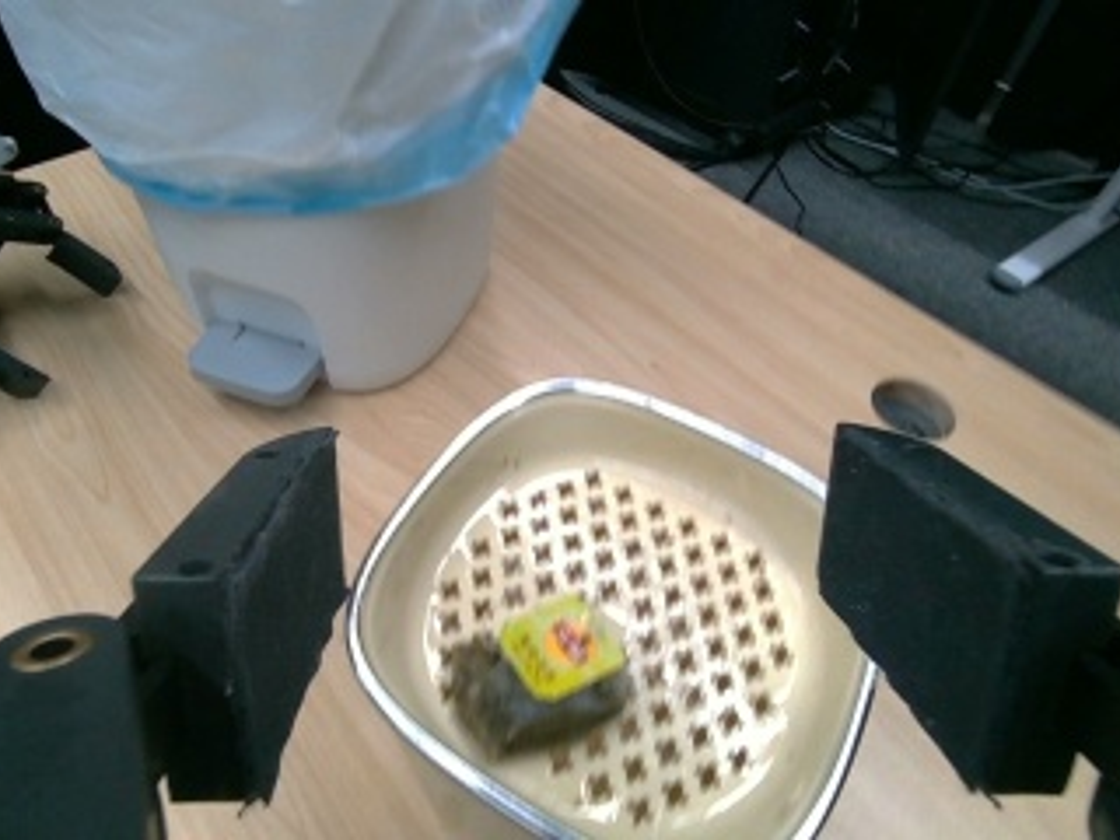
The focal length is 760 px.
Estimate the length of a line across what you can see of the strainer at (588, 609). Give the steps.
True size ≈ 14.3 cm
Opposite edges: (397, 514), (857, 744)
Size in pixels = √((857 − 397)² + (744 − 514)²) = 514 px
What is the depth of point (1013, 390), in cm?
47.0
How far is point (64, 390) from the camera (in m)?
0.424
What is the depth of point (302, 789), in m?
0.302
